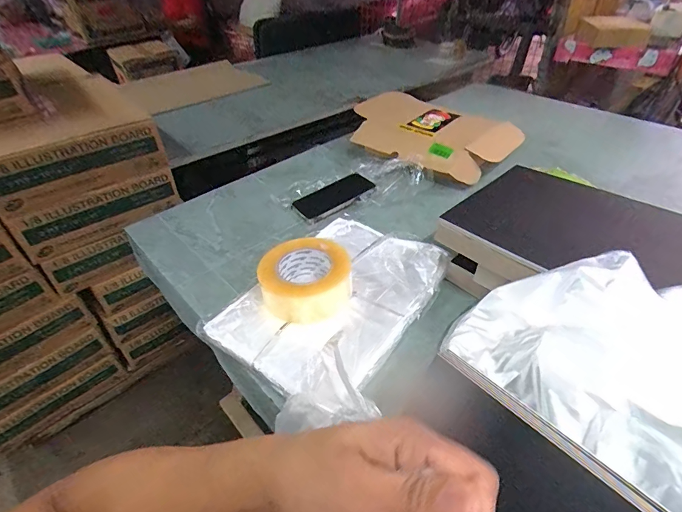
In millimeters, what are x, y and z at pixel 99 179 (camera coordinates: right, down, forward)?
(-700, -221, 1133)

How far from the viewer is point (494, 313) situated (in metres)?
0.495

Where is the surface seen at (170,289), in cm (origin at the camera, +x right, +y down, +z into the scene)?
(-30.0, 5.8, 68.7)

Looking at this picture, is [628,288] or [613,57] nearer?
[628,288]

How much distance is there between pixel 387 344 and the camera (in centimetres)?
51.0

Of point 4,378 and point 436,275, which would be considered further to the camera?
point 4,378

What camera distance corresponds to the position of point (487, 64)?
2.484 metres

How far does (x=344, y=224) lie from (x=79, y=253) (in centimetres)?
92.6

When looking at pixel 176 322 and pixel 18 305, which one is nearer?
pixel 18 305

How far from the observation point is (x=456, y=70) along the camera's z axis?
1.986 m

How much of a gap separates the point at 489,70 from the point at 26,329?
269.5 cm

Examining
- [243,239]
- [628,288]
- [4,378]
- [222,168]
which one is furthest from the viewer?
[222,168]

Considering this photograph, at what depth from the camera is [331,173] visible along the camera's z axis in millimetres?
881

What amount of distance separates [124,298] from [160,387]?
465mm

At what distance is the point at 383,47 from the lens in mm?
2498

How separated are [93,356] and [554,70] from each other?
8.337 feet

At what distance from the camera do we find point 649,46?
170.0 centimetres

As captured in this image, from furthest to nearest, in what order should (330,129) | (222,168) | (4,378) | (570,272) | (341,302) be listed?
(330,129) > (222,168) > (4,378) > (341,302) > (570,272)

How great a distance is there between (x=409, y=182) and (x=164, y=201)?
0.838 meters

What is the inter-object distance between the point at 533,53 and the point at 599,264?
2.210m

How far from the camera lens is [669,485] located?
0.337m

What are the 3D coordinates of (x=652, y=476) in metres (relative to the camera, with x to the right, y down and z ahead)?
(0.274, 0.194, 0.343)

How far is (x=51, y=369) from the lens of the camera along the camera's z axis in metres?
1.254
